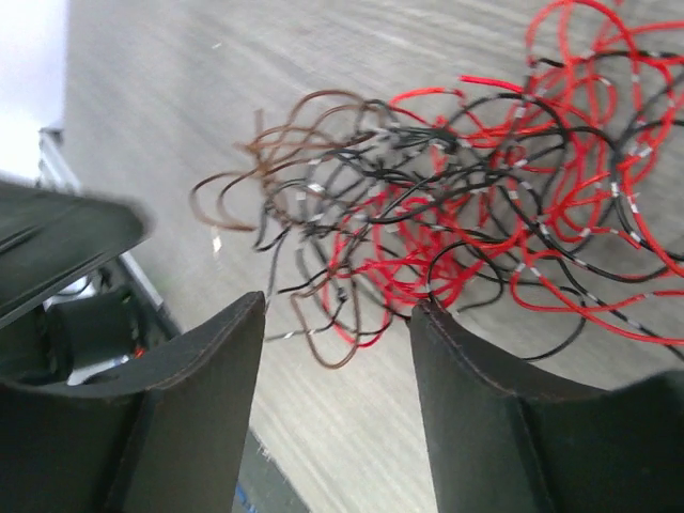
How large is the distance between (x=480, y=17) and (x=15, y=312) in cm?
20.6

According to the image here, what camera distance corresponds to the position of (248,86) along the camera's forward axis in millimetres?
244

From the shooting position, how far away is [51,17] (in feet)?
1.518

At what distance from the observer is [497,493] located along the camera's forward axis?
7.0 cm

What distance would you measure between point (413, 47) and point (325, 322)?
0.140m

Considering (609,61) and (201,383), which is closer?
(201,383)

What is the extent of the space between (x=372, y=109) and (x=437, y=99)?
33 millimetres

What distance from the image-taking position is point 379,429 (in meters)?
0.212

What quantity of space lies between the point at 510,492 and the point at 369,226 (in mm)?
138

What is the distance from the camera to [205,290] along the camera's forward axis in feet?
1.017

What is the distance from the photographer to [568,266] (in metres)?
0.143

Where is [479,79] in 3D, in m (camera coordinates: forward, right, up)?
(0.152, 0.050, 0.065)

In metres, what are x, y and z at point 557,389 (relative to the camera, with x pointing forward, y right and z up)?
(0.068, 0.035, -0.022)

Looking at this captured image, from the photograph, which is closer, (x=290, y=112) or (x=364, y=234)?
(x=364, y=234)

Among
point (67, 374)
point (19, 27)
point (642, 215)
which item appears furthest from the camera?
point (19, 27)

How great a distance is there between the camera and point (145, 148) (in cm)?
34.3

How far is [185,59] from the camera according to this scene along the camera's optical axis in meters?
0.285

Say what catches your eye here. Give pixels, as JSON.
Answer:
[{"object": "cables", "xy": [482, 192]}]
